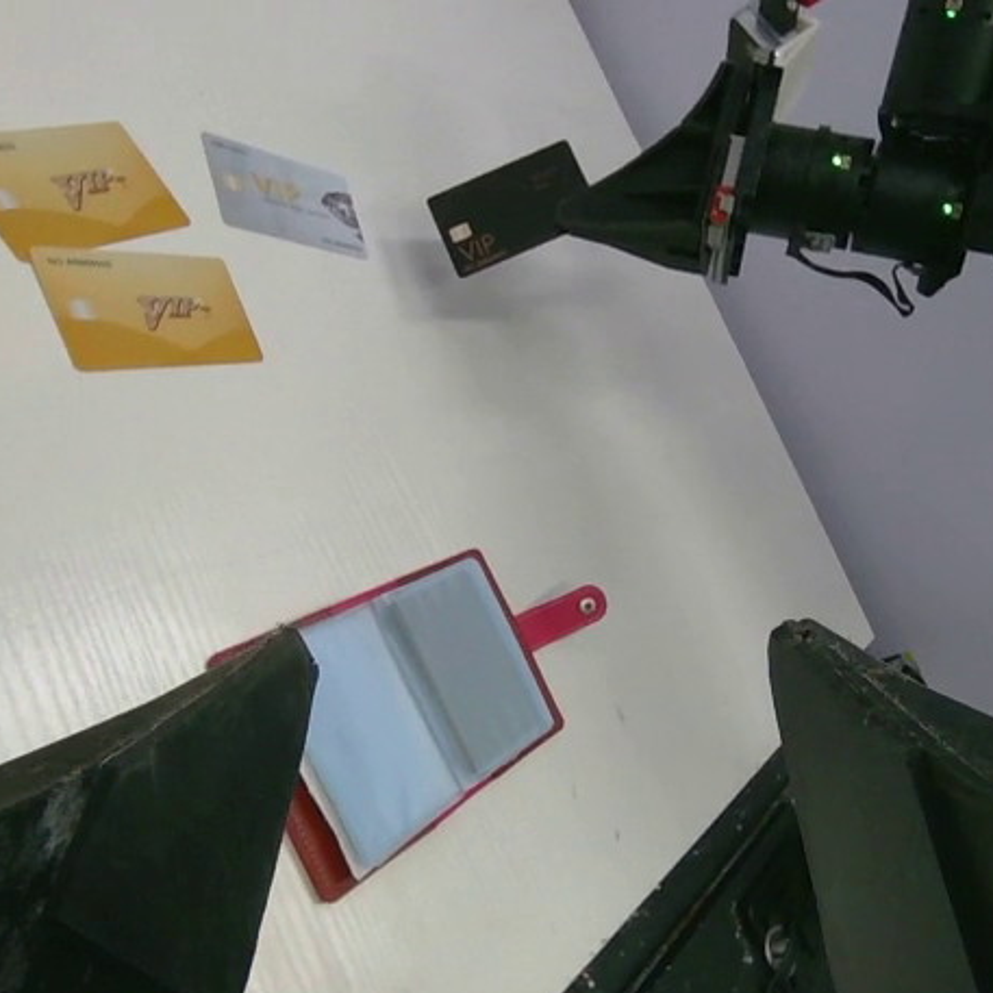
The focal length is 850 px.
If an object sitting exactly at the photo's centre swapped places with the gold card at [53, 185], which way would the gold card at [53, 185] move, right or left?
right
Of the black card at [496, 216] and the gold card at [53, 185], how many sit further right in the photo than the gold card at [53, 185]: none or one?
one
